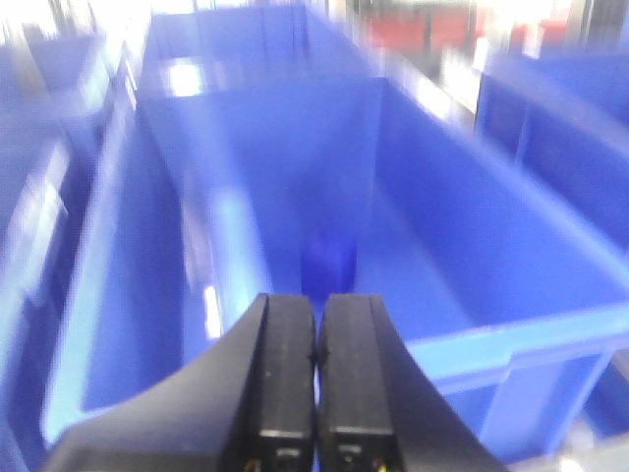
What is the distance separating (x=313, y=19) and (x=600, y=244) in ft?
2.576

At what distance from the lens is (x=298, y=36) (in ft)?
3.489

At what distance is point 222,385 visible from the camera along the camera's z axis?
78 millimetres

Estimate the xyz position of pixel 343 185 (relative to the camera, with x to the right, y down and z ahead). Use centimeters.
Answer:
(5.7, -4.4, 72.6)

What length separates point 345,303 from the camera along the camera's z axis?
0.116 m

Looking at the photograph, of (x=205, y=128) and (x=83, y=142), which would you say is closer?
(x=83, y=142)

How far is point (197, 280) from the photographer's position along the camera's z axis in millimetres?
563

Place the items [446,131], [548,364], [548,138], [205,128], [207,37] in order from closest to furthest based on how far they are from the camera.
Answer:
[548,364], [446,131], [548,138], [205,128], [207,37]

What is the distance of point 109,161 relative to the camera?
1.496 feet

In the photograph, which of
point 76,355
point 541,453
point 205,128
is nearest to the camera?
point 76,355

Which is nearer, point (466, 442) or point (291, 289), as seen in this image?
point (466, 442)

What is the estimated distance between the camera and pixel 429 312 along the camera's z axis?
1.679 feet

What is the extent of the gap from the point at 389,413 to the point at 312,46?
1.003m

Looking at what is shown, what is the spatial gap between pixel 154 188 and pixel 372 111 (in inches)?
12.29

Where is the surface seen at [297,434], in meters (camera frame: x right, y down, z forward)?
(-0.001, 0.035, 0.077)

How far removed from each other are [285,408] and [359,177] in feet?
2.146

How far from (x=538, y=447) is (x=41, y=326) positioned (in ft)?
1.192

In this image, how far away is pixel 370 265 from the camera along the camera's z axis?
582mm

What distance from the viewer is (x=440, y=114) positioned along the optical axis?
0.527m

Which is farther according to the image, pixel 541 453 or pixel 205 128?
pixel 205 128

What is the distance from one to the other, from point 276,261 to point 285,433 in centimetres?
51.5

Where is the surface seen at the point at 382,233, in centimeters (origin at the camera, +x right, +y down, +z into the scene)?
(10.1, 2.5, 63.3)

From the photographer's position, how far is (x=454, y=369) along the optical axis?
26.3cm
